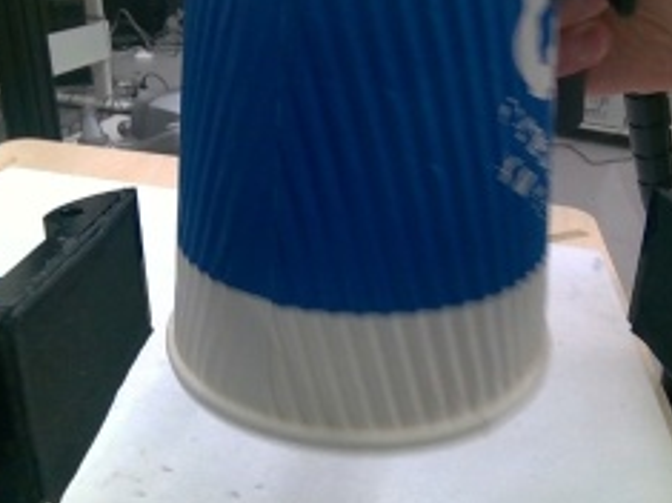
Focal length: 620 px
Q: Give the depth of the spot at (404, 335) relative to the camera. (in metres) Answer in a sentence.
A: The spot at (404, 335) lies at roughly 0.076 m from the camera.
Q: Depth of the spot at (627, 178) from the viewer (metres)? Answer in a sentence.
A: The camera is separated from the spot at (627, 178) by 2.344 m.
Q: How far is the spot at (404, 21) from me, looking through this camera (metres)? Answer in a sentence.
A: The spot at (404, 21) lies at roughly 0.064 m from the camera.
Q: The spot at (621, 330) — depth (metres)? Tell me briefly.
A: The spot at (621, 330) sits 0.381 m from the camera.
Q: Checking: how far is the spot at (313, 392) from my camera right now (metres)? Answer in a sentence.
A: The camera's distance to the spot at (313, 392) comes out to 0.077 m.
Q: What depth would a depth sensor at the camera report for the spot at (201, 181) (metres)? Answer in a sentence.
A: Measured from the camera, the spot at (201, 181) is 0.079 m away.
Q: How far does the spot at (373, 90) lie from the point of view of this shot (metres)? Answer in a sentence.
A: The distance from the camera to the spot at (373, 90) is 0.067 m.
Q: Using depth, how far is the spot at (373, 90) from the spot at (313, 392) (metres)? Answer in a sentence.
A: Between the spot at (373, 90) and the spot at (313, 392), the distance is 0.037 m.
